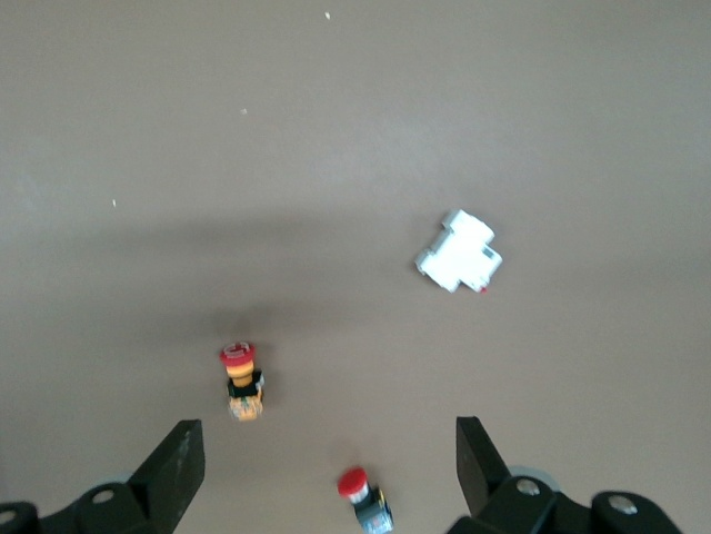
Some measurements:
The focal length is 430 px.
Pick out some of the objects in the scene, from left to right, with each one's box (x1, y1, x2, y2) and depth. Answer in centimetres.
toy figure with red cap: [220, 343, 264, 421]; 46.7 cm
toy figure with red cap: [338, 467, 393, 534]; 50.4 cm
white plastic circuit breaker: [415, 210, 502, 293]; 44.7 cm

